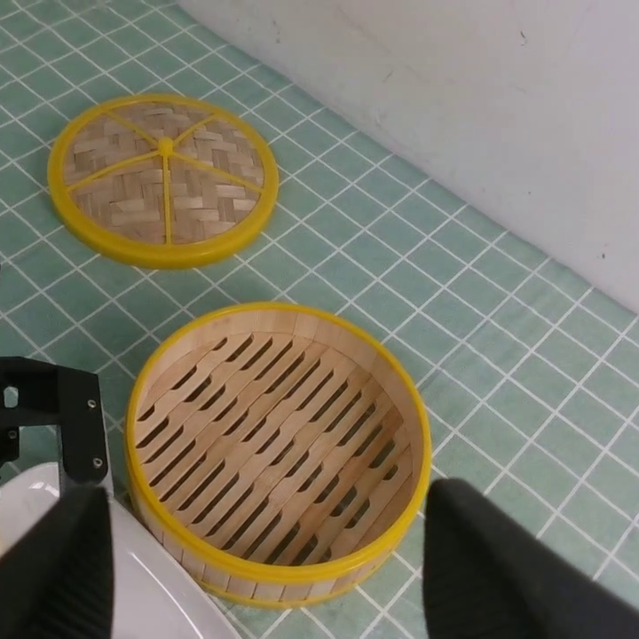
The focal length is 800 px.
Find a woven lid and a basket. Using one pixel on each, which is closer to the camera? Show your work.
Woven lid: pixel (160, 165), depth ≈ 76.6 cm
Basket: pixel (278, 431), depth ≈ 62.2 cm
Compare the depths: 62.2 < 76.6
Closer to the camera: basket
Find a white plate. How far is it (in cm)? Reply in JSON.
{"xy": [164, 609], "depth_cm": 55.4}
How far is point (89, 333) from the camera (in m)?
0.693
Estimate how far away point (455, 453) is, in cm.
65.4
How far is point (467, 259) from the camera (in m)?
0.778
